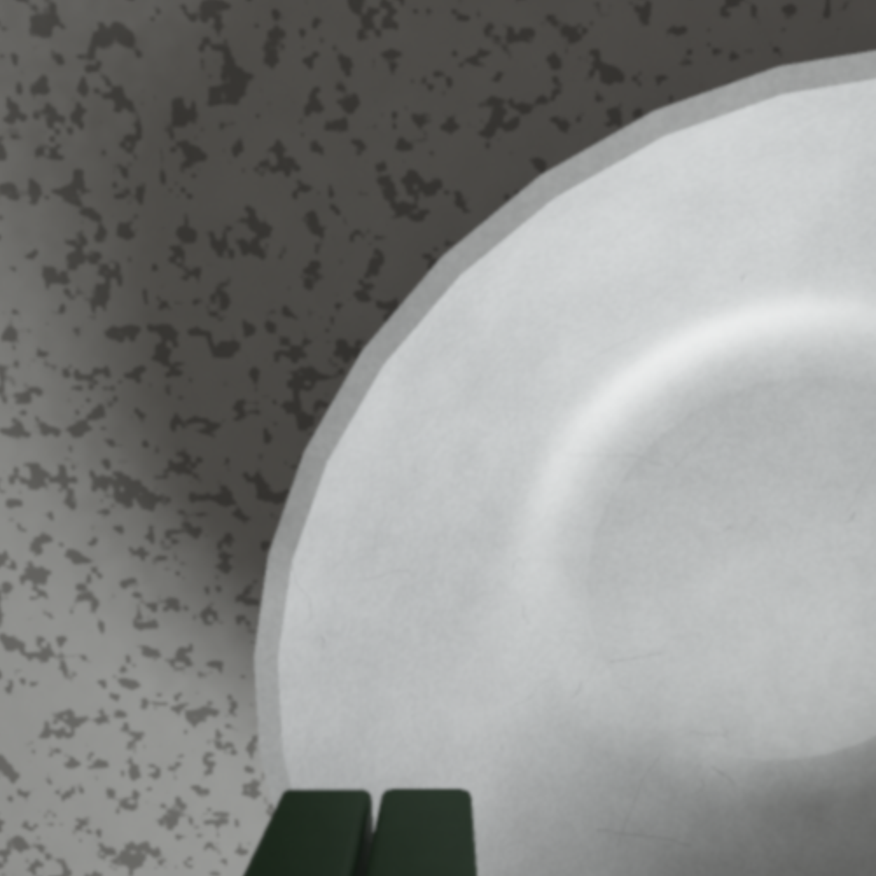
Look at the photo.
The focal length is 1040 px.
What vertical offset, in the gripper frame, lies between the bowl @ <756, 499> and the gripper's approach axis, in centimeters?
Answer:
1.2 centimeters up
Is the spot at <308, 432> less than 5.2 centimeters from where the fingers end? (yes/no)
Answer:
no
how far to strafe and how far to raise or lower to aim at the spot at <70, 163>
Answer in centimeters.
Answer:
5.1 centimeters left, then 6.6 centimeters up
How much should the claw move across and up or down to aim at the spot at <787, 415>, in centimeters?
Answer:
5.7 centimeters right, then 2.7 centimeters up
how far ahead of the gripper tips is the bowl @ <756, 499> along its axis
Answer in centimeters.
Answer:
~6.6 centimeters
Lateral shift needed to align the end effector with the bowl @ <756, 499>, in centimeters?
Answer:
5.3 centimeters right
